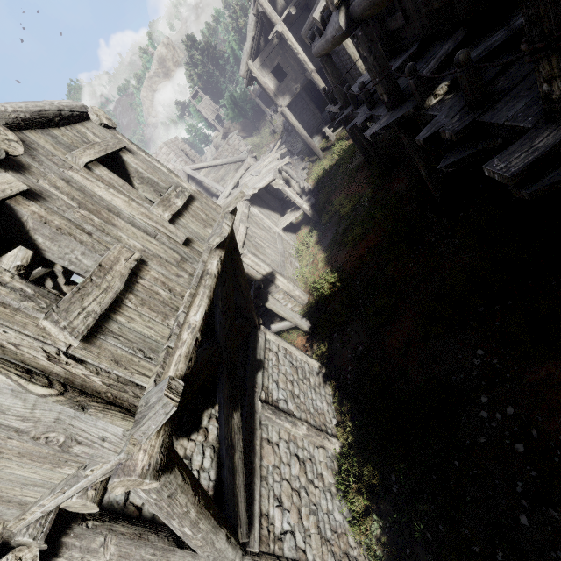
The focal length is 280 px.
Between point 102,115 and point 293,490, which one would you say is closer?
point 102,115

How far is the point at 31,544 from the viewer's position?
2.67 m

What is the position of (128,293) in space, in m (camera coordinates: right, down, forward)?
(-1.59, 0.13, 2.93)

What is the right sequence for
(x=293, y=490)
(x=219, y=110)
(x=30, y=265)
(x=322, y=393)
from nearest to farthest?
(x=293, y=490), (x=30, y=265), (x=322, y=393), (x=219, y=110)

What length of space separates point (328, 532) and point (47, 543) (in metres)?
4.67

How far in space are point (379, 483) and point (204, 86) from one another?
85097 mm

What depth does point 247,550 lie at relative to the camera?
13.5ft

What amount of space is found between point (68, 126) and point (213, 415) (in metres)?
5.26

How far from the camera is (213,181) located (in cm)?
2373

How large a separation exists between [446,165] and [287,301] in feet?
31.1

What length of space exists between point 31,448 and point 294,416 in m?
5.45

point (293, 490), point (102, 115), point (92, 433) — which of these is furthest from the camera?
point (293, 490)

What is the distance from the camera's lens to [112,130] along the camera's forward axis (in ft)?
16.1

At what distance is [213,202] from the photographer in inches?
226

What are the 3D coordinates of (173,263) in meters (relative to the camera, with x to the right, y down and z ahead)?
(-1.40, -0.22, 3.66)

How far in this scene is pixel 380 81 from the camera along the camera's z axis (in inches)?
242

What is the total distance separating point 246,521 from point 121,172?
18.9 feet

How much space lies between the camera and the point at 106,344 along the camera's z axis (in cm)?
243

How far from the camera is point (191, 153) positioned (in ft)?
110

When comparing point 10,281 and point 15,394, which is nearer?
point 15,394

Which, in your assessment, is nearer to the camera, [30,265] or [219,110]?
[30,265]

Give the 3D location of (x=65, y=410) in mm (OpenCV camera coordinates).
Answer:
(-1439, 871, 1876)

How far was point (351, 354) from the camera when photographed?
829cm
